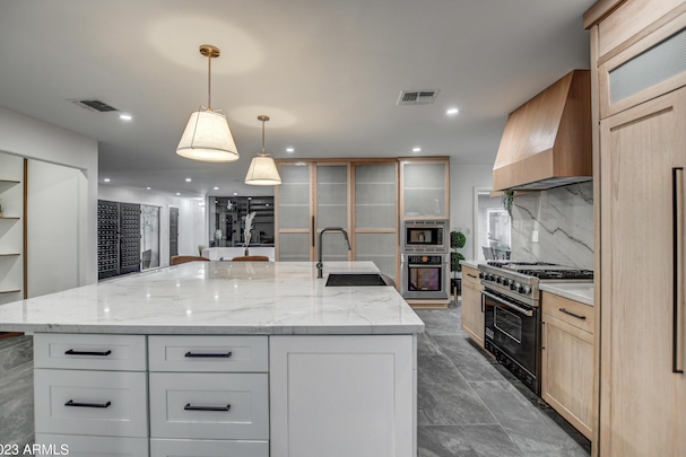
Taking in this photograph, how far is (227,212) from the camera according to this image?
11.1 metres

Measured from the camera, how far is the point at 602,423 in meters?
1.53

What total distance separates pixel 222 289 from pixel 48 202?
416cm

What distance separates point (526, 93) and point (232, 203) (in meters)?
9.90

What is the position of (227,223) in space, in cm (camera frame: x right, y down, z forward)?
(-395, -16, 1118)

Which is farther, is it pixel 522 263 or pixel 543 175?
pixel 522 263

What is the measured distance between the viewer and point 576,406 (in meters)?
1.87

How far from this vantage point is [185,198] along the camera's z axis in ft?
37.9

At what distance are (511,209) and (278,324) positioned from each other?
333cm

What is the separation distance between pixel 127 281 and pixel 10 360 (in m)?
2.30

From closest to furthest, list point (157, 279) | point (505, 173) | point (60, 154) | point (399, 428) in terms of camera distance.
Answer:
1. point (399, 428)
2. point (157, 279)
3. point (505, 173)
4. point (60, 154)

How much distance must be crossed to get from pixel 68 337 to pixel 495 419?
2.38 meters

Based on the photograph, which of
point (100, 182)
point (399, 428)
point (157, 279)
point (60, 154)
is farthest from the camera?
point (100, 182)

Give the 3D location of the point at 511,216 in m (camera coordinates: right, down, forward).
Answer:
(1.97, -0.14, 3.71)

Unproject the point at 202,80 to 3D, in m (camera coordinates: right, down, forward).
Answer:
(-1.08, -1.14, 2.52)

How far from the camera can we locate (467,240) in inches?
227

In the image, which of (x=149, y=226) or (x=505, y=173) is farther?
(x=149, y=226)

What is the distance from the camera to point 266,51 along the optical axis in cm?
210

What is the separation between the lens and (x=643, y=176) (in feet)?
4.34

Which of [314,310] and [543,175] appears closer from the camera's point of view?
[314,310]

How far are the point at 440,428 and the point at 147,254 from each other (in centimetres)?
1029

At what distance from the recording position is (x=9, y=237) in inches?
164

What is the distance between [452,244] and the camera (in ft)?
18.1
